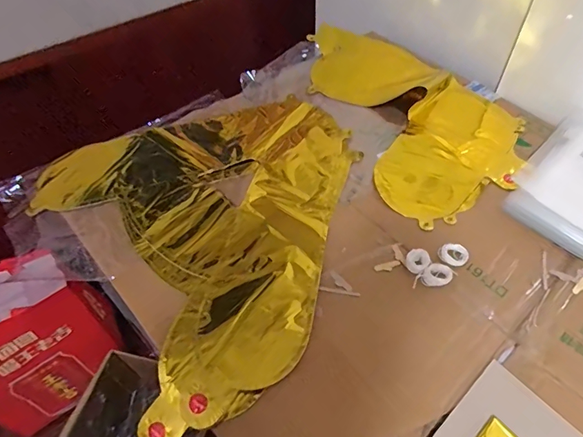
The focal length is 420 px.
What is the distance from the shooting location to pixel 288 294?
0.410m

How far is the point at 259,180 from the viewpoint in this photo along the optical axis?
50.3cm

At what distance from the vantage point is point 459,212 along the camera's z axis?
0.473m

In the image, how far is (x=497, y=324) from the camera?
0.391 m

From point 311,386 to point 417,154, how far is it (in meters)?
0.314

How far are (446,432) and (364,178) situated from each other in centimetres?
28.2

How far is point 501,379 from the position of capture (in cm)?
35.5

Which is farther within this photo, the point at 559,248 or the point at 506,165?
the point at 506,165

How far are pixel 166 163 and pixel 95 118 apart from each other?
1.555 feet

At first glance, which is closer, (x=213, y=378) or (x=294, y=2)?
(x=213, y=378)

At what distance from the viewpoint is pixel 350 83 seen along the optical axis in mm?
642

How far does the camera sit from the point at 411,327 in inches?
15.58

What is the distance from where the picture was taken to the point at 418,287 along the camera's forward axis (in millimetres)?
414

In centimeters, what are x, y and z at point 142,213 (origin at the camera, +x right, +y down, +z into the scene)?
(-16.8, -0.6, 48.4)

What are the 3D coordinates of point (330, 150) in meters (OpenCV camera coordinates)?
(0.050, -0.088, 0.533)

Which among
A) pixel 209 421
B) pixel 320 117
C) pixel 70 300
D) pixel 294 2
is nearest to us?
pixel 209 421

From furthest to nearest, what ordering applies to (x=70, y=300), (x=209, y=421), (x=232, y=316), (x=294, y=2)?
(x=294, y=2) → (x=70, y=300) → (x=232, y=316) → (x=209, y=421)

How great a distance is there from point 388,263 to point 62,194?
389 millimetres

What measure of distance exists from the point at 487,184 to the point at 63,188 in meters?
0.513

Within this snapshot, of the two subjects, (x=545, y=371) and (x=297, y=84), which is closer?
(x=545, y=371)

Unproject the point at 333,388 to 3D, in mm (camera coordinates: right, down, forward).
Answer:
(37, 146, 364)

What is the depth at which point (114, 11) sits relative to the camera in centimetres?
100.8

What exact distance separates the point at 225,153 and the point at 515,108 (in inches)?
16.81
